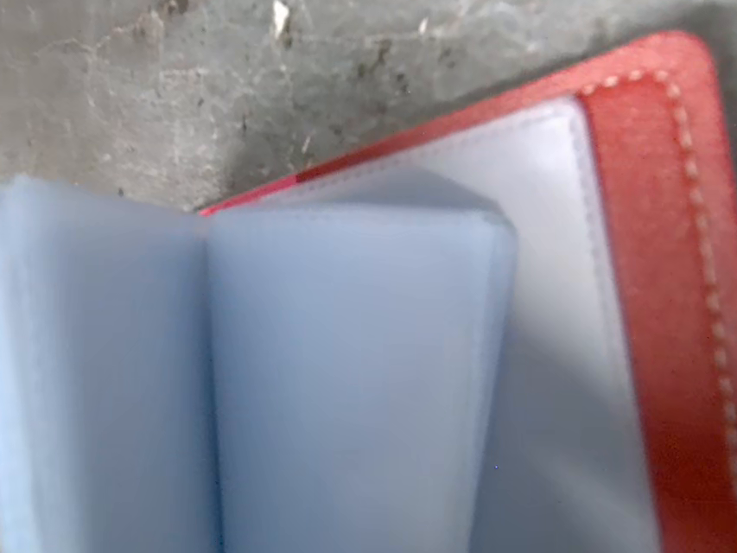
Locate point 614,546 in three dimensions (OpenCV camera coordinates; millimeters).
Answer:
(32, 33, 80)

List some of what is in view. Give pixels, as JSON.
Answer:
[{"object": "bluish clear plastic sleeves", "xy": [313, 457]}]

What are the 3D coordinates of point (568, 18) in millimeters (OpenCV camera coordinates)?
(25, -31, 82)

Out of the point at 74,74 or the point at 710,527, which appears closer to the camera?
the point at 710,527

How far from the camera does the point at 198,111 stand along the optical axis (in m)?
0.117

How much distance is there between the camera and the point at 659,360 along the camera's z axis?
7.5 cm

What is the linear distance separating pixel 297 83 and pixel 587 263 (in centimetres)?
5.7

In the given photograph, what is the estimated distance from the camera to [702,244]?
0.235 ft

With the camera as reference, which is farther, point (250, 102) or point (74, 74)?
point (74, 74)

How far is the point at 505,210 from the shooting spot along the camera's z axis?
8.2cm

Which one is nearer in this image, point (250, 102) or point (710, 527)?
point (710, 527)

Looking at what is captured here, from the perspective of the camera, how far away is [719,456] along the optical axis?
7.3cm

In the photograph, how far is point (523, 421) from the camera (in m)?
0.083

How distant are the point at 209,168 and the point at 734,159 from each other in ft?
0.285

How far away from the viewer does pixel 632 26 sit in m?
0.078

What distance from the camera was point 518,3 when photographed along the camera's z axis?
0.085 meters

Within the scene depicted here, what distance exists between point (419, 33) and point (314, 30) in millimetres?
20
